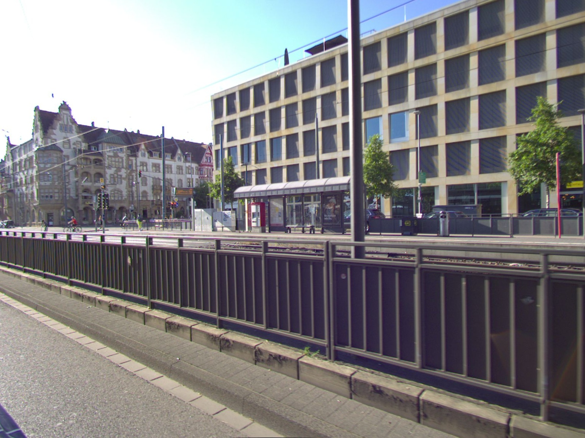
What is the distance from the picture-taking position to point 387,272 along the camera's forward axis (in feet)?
21.3

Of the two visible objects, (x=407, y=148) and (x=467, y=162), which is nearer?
(x=467, y=162)

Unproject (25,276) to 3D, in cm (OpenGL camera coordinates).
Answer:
(-595, -126, -784)

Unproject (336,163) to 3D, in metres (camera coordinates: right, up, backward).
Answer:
(4.90, 6.10, -41.63)

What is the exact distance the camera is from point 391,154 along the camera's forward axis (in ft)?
123

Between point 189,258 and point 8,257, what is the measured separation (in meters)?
4.63

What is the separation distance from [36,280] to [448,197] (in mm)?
33464

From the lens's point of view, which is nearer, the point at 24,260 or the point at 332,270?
the point at 332,270

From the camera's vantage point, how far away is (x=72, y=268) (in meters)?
6.41

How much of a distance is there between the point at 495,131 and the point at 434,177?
6.10 m

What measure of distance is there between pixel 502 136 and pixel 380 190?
11.0m

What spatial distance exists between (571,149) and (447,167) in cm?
1166

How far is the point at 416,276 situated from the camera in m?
6.14

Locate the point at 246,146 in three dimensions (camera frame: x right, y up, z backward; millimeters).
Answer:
(-6356, 9828, -50566)

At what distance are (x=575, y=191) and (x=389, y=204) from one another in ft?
47.6

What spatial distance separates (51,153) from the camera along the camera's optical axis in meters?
71.2

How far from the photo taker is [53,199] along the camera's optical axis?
71.2 m

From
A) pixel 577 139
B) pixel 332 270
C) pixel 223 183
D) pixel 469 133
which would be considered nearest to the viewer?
pixel 332 270

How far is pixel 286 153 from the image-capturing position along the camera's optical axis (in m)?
46.0

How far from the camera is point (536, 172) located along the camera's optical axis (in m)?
24.3

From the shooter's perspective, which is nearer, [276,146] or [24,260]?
[24,260]

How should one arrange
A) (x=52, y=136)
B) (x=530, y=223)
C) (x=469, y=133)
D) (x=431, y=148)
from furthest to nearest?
(x=52, y=136) > (x=431, y=148) > (x=469, y=133) > (x=530, y=223)

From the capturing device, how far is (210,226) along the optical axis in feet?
89.0
